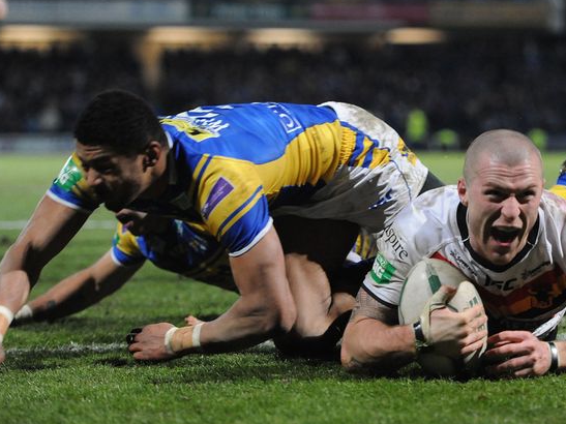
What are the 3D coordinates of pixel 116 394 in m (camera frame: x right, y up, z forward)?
(-0.59, -0.65, 3.76)

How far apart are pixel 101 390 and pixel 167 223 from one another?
158 cm

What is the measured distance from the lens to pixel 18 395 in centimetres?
378

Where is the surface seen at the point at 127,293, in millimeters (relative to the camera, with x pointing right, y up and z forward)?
(-1025, -537, 6962)

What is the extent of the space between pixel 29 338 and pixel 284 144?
5.50ft

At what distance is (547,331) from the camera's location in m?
4.25

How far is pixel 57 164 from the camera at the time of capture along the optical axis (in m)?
27.0

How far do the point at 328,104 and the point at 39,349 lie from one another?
1887 mm

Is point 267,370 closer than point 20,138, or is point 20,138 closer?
point 267,370

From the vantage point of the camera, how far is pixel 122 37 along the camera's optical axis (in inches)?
1803

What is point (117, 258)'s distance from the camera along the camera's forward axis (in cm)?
577

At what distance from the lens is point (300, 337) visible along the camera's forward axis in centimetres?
465

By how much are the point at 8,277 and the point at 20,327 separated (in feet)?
4.75

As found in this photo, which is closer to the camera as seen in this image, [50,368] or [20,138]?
[50,368]

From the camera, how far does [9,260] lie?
430cm

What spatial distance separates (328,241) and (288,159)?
892 mm

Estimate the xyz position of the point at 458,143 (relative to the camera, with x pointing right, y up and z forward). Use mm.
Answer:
(6603, 2584, 39043)

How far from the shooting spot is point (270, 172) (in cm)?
445

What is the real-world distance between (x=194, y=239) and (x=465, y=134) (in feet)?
117

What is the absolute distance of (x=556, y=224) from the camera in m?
3.71

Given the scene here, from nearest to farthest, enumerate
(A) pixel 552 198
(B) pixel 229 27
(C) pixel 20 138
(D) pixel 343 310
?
(A) pixel 552 198 < (D) pixel 343 310 < (C) pixel 20 138 < (B) pixel 229 27

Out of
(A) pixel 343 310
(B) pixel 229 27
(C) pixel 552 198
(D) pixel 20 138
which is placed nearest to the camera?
(C) pixel 552 198
